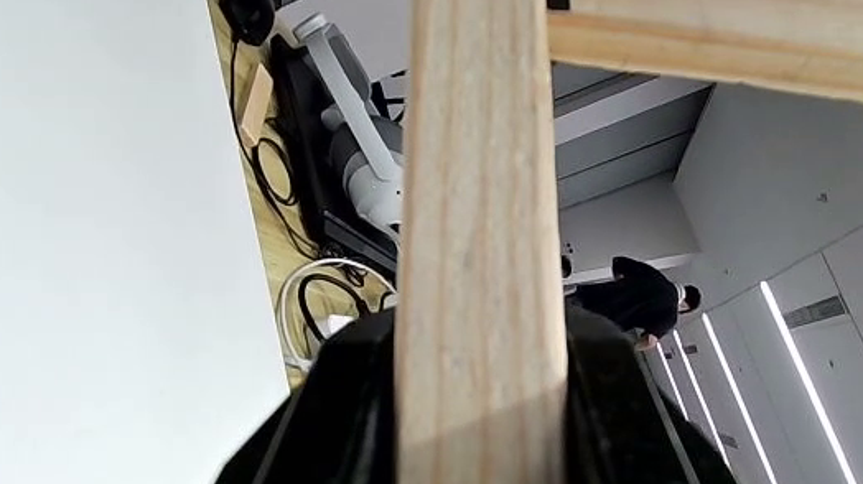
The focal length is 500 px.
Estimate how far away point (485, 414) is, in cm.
6.5
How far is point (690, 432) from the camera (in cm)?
6.0
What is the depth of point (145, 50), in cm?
36.7
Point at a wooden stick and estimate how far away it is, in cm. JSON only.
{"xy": [481, 361], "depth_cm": 6.7}
